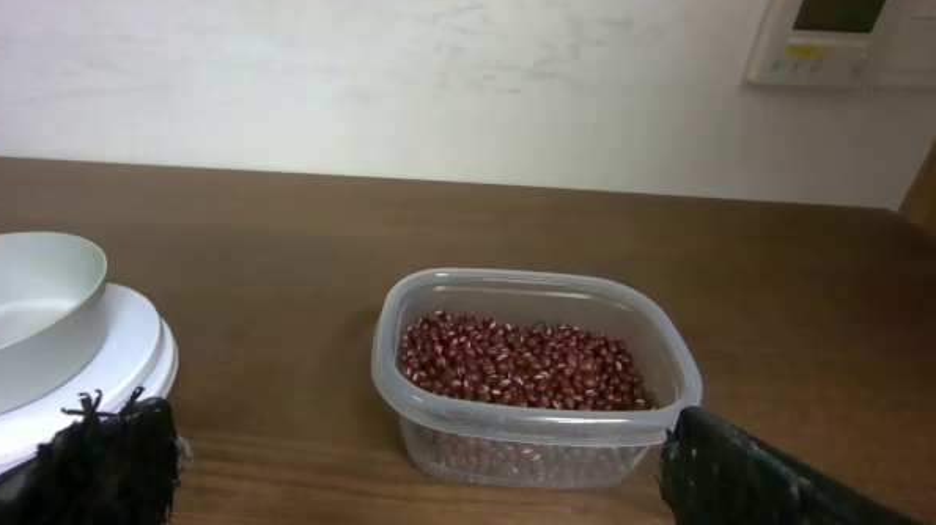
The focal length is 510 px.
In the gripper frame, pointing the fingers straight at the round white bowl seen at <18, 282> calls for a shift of 251 mm to the left and 79 mm down.
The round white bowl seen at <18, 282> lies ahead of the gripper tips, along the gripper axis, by 196 mm.
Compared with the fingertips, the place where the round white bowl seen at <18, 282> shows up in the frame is higher.
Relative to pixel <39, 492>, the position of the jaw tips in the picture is higher.
